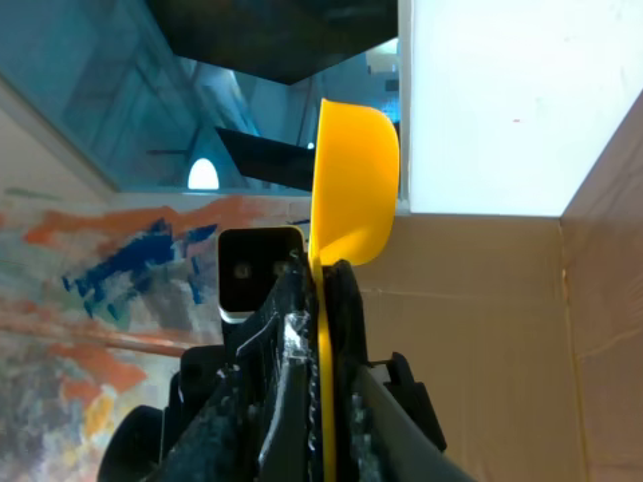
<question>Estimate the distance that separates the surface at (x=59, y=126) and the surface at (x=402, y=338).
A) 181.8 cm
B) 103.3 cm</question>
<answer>B) 103.3 cm</answer>
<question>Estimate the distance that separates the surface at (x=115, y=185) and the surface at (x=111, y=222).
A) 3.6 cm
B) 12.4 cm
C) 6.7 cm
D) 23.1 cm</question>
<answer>B) 12.4 cm</answer>
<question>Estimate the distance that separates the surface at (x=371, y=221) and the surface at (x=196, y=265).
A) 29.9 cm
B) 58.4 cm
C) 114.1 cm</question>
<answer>C) 114.1 cm</answer>
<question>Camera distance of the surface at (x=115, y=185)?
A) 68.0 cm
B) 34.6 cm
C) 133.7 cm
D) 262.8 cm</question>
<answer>C) 133.7 cm</answer>
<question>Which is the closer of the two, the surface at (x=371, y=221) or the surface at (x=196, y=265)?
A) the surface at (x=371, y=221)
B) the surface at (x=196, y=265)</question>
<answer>A) the surface at (x=371, y=221)</answer>
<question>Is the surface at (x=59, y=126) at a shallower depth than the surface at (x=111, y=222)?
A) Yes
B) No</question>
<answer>A) Yes</answer>
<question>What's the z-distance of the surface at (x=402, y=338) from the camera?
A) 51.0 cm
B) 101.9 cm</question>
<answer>B) 101.9 cm</answer>
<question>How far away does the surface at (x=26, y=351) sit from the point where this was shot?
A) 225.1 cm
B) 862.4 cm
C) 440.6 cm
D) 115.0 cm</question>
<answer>D) 115.0 cm</answer>
